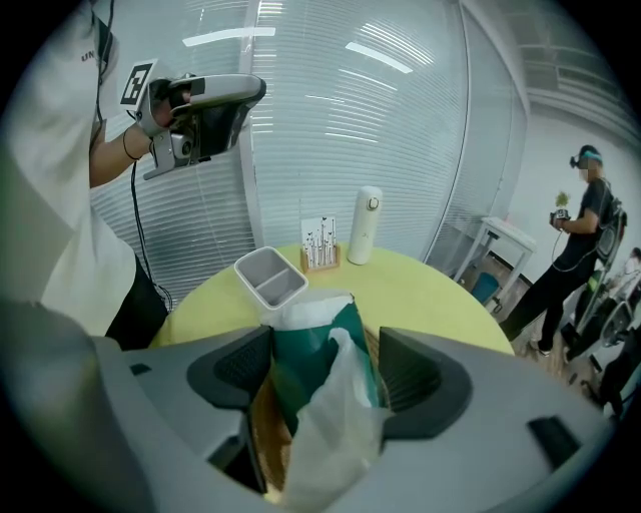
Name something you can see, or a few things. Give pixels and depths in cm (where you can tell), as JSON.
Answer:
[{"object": "tissue box", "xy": [314, 366], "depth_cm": 7.0}, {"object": "white sheet", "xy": [336, 437]}]

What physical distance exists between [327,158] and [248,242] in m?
0.420

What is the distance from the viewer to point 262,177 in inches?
17.44

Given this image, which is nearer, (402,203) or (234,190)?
(234,190)

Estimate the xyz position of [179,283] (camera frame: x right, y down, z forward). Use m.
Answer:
(-0.622, 0.120, 0.529)

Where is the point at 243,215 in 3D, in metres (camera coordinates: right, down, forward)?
(-0.261, -0.141, 0.486)

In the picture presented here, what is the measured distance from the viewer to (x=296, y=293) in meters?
0.249

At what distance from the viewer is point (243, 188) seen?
0.439 m

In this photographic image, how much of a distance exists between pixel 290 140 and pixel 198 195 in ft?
1.127

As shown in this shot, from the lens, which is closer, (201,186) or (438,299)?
(438,299)

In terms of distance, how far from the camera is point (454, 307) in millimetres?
299

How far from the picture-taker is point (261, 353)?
0.249 feet

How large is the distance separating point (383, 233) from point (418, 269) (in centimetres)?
36.8

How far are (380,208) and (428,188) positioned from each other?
24.35 inches

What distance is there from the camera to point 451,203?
0.785 metres

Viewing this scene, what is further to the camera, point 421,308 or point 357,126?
point 357,126

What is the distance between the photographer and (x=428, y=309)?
303 millimetres

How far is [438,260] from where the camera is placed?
1.158 meters
